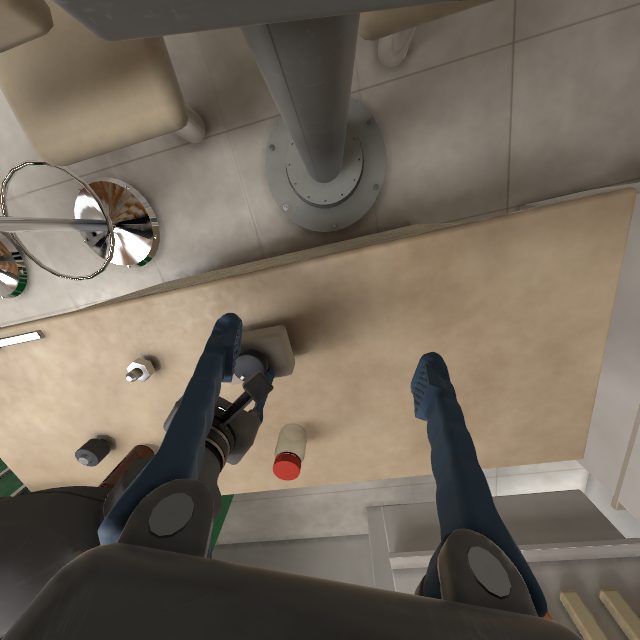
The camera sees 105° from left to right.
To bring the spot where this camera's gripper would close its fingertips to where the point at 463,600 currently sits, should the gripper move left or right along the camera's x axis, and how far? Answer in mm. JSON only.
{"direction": "right", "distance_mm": 24}

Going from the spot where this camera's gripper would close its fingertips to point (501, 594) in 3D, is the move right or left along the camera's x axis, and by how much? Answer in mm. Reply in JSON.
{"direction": "right", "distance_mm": 34}

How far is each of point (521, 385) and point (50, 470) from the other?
1.263m

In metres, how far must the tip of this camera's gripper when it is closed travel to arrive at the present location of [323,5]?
0.252

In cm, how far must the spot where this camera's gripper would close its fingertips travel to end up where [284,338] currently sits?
27.9

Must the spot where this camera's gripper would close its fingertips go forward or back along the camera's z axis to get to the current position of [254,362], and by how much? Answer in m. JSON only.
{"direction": "forward", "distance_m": 0.242}

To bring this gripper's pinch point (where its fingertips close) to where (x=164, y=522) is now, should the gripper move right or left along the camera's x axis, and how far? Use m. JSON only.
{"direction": "left", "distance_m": 0.042}

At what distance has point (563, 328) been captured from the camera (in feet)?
1.533

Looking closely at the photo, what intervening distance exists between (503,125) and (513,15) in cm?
34.4

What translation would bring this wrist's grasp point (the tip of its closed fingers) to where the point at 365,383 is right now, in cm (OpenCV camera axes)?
(9.4, 11.8, 36.2)

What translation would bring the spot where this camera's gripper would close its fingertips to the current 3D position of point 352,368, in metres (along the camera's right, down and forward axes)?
(0.064, 0.082, 0.350)

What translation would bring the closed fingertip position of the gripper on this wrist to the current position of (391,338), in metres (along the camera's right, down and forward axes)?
(0.140, 0.015, 0.320)

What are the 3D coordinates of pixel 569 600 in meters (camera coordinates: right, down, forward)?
(1.088, 1.224, 1.055)

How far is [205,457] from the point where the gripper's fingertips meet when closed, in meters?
0.163

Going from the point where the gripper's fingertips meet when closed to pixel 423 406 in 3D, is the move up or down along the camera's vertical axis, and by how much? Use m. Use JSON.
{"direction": "down", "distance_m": 0.027}

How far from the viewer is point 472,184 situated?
3.645ft

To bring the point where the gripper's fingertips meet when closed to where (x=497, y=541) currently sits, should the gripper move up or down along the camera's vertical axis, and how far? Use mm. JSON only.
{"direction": "down", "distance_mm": 38}

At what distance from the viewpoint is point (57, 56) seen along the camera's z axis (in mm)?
570

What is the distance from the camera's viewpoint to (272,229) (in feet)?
4.033

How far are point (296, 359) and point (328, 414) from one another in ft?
0.534
